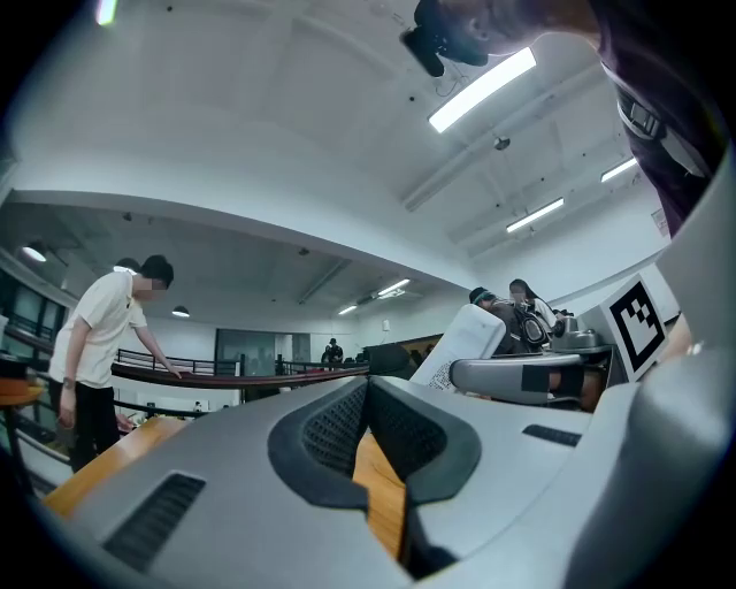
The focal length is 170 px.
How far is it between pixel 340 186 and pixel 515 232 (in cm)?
475.3

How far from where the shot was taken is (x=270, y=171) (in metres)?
1.57

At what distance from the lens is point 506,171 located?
253.7cm

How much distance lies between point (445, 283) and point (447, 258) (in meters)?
0.70

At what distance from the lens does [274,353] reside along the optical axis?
680.8 centimetres

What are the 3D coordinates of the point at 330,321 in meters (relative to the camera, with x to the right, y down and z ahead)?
(-1.765, 1.277, 7.879)

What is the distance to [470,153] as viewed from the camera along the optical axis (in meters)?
2.24

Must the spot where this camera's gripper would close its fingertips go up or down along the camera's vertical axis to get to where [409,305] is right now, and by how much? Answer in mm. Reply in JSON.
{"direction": "down", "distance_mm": 401}

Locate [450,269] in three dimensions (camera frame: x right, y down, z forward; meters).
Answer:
(1.794, -0.536, 3.607)

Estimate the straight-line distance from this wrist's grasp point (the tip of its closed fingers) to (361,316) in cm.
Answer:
835.5

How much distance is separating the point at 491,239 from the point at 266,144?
18.589ft

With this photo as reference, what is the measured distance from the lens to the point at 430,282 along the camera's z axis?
3279mm

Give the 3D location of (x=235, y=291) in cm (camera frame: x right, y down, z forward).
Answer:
(-503.4, -9.1, 562.1)

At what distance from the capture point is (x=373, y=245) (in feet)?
7.29

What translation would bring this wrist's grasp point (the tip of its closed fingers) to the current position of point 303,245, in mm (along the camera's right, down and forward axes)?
(-715, -576, 1659)

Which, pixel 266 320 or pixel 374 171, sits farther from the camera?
pixel 266 320

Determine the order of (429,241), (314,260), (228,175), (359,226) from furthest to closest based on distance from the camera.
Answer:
(314,260) > (429,241) > (359,226) > (228,175)

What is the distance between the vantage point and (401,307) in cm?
701.9

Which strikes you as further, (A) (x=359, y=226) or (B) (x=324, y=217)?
(A) (x=359, y=226)

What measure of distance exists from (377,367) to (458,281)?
134.67 inches

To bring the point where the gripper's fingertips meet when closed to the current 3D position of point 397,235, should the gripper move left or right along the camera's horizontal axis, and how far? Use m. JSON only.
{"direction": "right", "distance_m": 0.455}

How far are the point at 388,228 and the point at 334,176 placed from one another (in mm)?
1126

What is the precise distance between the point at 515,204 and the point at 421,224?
2.49 m

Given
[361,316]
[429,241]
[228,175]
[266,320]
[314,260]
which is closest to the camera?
[228,175]

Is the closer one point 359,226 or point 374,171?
point 359,226

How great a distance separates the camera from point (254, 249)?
3.79 m

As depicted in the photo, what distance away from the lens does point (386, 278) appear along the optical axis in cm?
615.9
